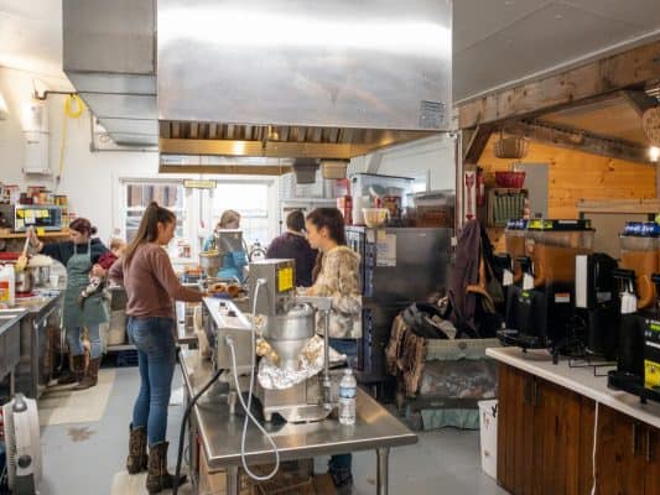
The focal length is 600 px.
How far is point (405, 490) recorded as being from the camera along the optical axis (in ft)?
11.4

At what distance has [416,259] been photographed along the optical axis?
517 cm

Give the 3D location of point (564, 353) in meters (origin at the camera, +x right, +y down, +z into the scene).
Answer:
(1.25, 0.57, 3.18)

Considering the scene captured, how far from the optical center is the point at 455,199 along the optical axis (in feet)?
18.1

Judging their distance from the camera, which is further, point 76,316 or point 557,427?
point 76,316

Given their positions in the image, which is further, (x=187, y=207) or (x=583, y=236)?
(x=187, y=207)

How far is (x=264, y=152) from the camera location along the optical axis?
2.38 metres

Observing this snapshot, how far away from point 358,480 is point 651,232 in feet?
7.40

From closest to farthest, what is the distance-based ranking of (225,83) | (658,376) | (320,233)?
(225,83) < (658,376) < (320,233)

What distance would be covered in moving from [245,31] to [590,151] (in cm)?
615

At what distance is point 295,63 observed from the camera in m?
1.77

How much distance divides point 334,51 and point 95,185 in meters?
6.37

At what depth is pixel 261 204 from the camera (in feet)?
27.9

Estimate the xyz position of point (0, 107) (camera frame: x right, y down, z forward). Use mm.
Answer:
(-3325, -1419, 6026)

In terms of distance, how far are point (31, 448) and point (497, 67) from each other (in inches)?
159

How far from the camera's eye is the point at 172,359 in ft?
11.4

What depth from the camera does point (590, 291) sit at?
283 cm

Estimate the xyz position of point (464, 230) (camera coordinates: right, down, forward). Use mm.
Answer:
(1082, -134, 4774)

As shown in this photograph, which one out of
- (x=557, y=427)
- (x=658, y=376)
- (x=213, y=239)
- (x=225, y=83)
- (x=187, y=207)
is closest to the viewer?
(x=225, y=83)

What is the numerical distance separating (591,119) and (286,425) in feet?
18.4

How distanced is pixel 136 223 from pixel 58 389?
2.84 metres

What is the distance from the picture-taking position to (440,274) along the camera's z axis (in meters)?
5.24

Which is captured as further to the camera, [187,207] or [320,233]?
[187,207]
